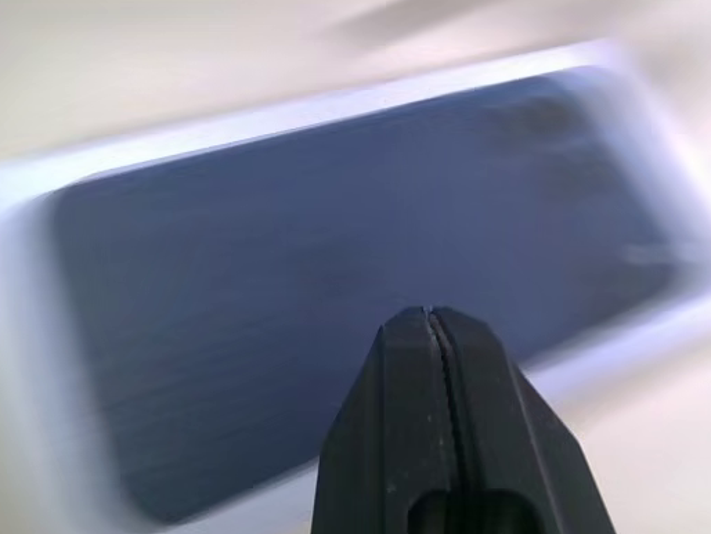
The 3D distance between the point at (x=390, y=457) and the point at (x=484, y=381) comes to 17 millimeters.
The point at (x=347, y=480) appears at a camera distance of 61 millimeters.
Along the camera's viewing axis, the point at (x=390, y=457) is 60 millimeters out.
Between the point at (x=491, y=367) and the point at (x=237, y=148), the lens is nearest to the point at (x=491, y=367).
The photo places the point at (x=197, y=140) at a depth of 129 millimeters.
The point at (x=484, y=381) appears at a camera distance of 69 millimeters.
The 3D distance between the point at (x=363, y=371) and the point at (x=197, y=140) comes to 79 millimeters.
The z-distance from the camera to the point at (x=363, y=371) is 75 millimeters.
